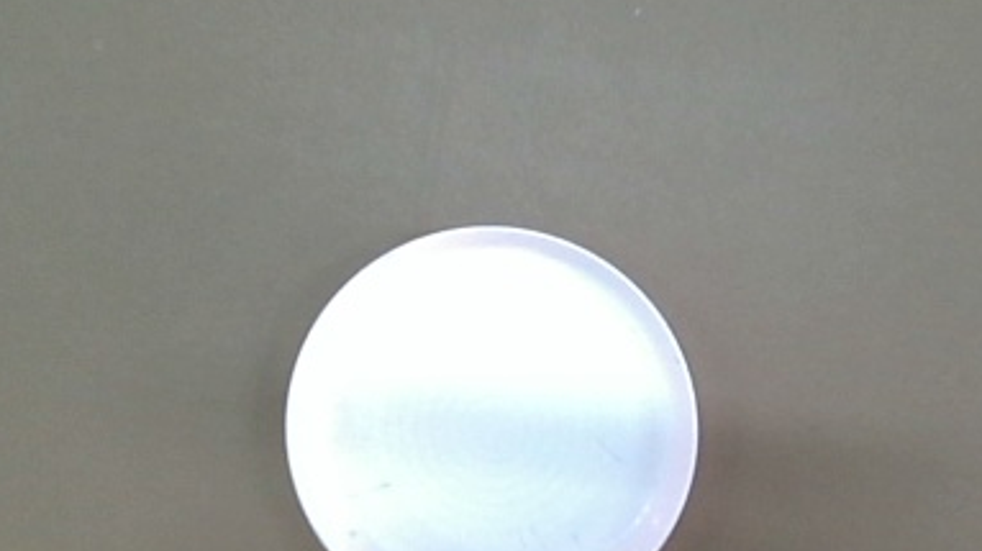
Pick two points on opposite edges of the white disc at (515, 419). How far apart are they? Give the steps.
Real size ≈ 18.4 cm
Edge pixels: (287, 406), (697, 430)
Apparent size = sqrt((697 - 287)^2 + (430 - 406)^2) = 411 px
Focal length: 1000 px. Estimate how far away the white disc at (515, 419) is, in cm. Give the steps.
Distance = focal length * real size / apparent size = 1000 * 18.4 / 411 = 44.8 cm
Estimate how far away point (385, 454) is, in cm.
46.3
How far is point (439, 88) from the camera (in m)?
0.442
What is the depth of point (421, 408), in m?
0.459
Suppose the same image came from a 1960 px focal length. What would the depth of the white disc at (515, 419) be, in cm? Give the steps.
Distance = focal length * real size / apparent size = 1960 * 18.4 / 411 = 87.7 cm
